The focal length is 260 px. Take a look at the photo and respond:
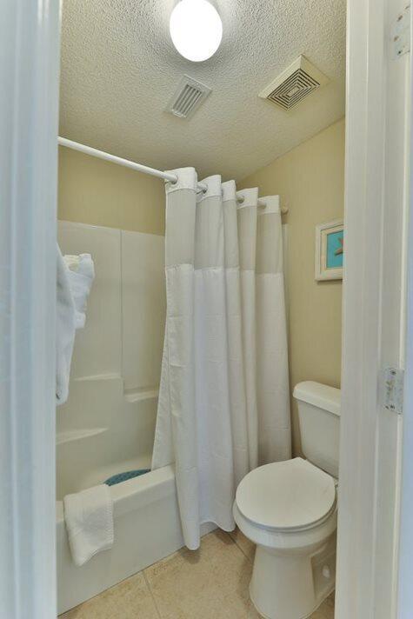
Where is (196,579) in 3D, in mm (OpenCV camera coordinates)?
(-46, 1201, 1164)

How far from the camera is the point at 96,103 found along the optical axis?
121 cm

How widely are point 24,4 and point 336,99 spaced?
1360 millimetres

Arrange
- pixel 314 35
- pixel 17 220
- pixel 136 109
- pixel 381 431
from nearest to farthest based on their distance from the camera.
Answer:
pixel 17 220
pixel 381 431
pixel 314 35
pixel 136 109

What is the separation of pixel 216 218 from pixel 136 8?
2.56 ft

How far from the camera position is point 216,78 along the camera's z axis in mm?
1083

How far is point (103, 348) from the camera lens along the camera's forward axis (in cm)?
170

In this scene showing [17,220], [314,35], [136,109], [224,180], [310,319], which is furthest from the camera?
[224,180]

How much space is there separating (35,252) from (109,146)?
1.52 meters

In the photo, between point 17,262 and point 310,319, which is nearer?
point 17,262

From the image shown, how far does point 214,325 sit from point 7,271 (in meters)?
1.12

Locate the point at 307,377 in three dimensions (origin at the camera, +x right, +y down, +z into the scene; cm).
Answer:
(59, 40, 153)

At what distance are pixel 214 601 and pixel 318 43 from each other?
2.21 m

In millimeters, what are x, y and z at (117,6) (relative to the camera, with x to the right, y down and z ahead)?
(-284, -970, 838)

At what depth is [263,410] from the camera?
161 cm

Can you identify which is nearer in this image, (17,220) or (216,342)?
(17,220)

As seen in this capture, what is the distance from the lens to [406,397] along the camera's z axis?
1.74 ft

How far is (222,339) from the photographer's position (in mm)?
1374

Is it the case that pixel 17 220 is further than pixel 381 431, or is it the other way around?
pixel 381 431

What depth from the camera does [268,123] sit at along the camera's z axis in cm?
136

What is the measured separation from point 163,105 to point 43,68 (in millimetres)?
1099

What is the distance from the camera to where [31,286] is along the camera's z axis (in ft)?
1.06

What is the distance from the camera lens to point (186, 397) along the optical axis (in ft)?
4.20
